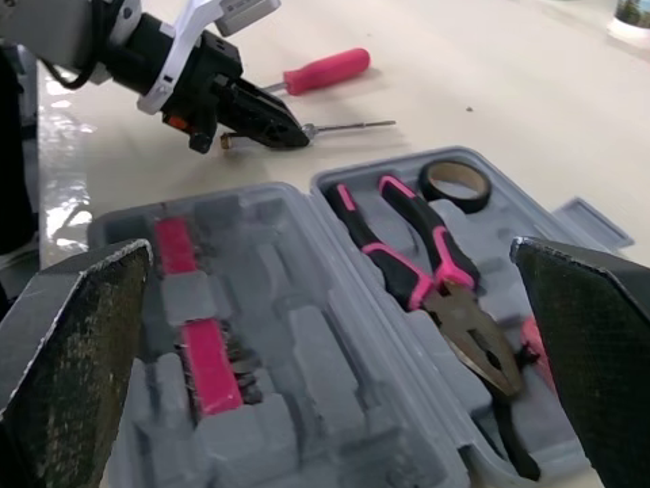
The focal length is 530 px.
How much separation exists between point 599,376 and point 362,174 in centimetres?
24.7

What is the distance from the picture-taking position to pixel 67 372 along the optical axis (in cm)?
6.3

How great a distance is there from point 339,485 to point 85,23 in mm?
271

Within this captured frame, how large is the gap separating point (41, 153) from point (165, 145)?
9.1cm

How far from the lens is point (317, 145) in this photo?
376mm

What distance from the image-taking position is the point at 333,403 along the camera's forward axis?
21.2 cm

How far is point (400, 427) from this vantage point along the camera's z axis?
208 mm

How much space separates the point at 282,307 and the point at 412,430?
0.082 meters

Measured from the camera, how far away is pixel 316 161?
0.359 m

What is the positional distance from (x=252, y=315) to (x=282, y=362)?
0.101 ft

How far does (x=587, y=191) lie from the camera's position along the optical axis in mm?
350

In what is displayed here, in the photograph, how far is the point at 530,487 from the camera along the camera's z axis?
19.5cm

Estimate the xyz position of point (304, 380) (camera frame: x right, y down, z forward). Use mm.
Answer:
(-9, 56, 220)

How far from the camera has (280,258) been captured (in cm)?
27.7

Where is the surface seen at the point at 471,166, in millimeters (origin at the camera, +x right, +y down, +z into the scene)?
(90, -49, 335)

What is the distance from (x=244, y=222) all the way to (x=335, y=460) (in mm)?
143

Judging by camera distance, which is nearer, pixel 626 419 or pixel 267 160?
pixel 626 419

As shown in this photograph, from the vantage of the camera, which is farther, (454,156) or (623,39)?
(623,39)

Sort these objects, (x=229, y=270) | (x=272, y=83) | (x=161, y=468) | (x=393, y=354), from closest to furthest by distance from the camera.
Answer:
(x=161, y=468) < (x=393, y=354) < (x=229, y=270) < (x=272, y=83)

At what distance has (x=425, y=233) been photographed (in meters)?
0.285

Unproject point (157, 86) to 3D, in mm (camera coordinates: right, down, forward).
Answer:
(-100, -94, 303)

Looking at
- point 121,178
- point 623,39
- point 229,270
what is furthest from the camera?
point 623,39

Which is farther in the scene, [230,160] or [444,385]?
[230,160]
